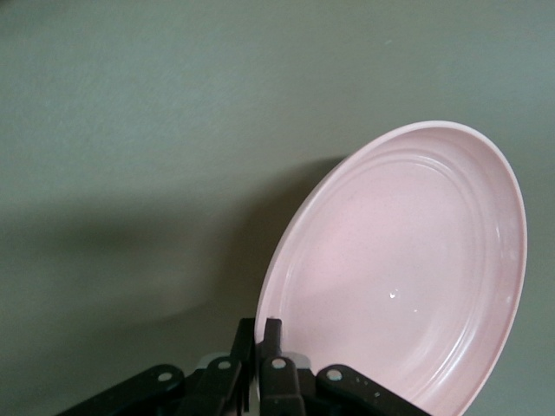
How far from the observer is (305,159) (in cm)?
22.1

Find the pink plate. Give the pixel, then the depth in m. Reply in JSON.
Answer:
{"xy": [408, 269], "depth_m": 0.192}

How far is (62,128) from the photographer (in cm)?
16.6

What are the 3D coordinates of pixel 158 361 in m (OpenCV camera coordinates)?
(-0.073, 0.090, 0.199)

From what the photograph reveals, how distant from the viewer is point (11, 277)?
166mm

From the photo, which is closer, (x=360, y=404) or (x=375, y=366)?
(x=360, y=404)

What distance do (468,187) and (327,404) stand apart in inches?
5.63

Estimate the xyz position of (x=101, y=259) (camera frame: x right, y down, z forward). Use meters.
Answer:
(-0.097, 0.026, 0.181)

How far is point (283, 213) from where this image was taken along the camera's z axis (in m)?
0.219

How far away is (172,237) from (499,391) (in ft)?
1.189

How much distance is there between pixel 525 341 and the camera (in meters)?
0.348

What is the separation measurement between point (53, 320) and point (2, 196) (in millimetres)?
68

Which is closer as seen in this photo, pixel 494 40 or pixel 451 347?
pixel 451 347

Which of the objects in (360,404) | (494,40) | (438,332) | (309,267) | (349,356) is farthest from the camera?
(494,40)

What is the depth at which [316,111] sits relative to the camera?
22.0 centimetres

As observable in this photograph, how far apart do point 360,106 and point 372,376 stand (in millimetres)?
174

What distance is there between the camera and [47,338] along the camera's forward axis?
0.574 feet

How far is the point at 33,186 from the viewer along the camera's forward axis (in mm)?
164
